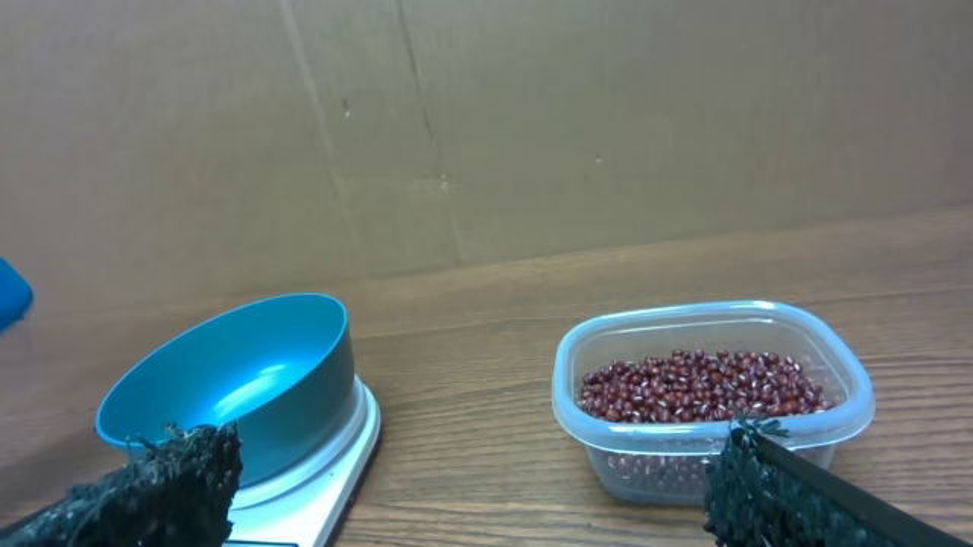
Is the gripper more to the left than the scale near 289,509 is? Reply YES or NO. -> NO
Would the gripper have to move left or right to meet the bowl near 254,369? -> left
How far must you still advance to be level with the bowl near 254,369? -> 27.2 centimeters
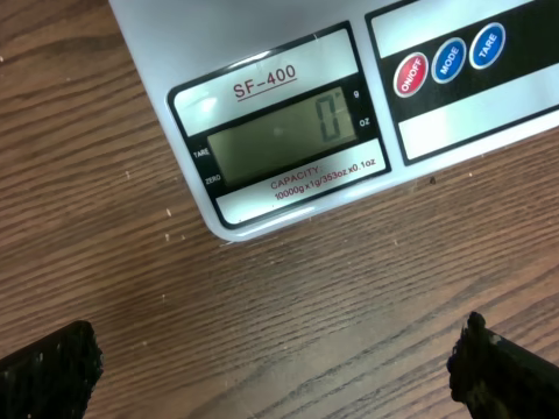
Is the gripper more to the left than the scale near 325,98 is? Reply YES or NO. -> YES
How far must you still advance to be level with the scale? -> 6.9 centimeters
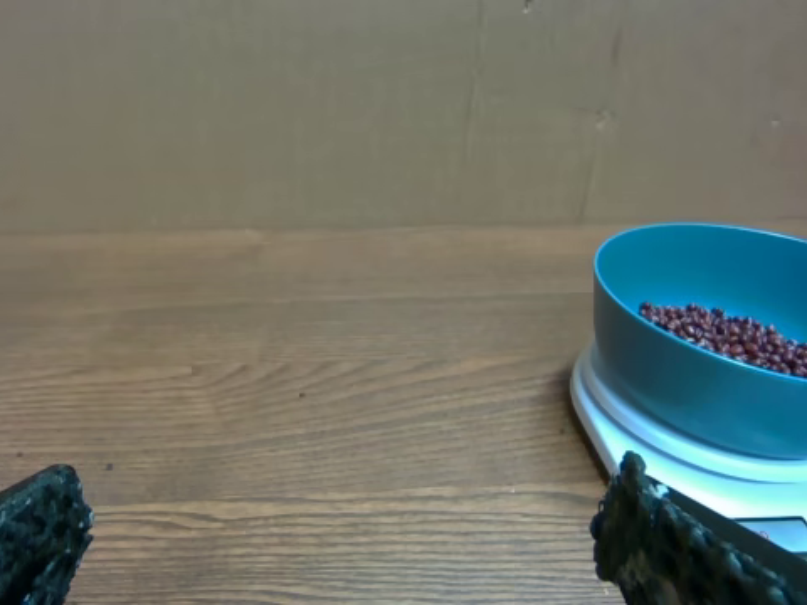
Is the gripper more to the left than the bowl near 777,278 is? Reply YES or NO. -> YES
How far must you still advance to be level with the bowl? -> 24.6 centimeters
